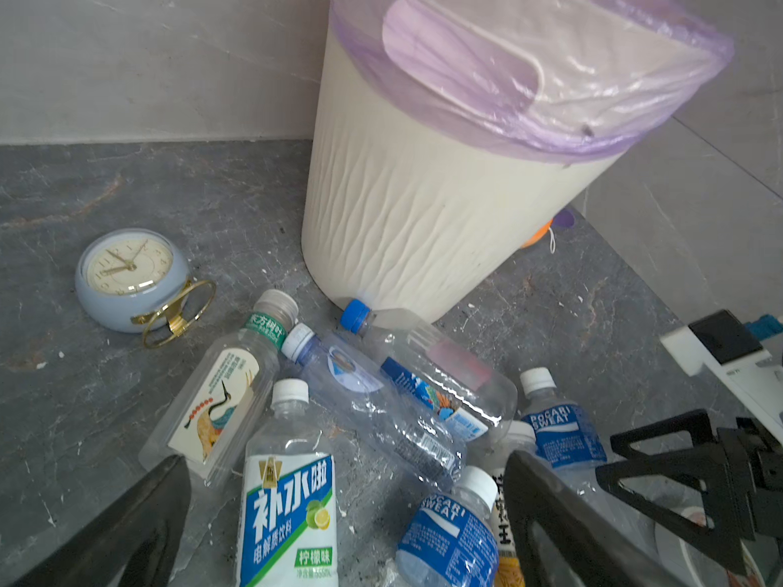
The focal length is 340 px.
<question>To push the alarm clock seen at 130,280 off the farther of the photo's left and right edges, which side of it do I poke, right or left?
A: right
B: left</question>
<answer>B: left</answer>
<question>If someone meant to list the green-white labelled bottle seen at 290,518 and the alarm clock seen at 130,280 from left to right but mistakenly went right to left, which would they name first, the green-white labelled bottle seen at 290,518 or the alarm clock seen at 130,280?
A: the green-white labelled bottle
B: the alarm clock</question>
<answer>A: the green-white labelled bottle</answer>
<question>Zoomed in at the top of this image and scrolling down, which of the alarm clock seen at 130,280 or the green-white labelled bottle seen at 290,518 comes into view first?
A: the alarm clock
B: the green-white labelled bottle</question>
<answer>A: the alarm clock</answer>
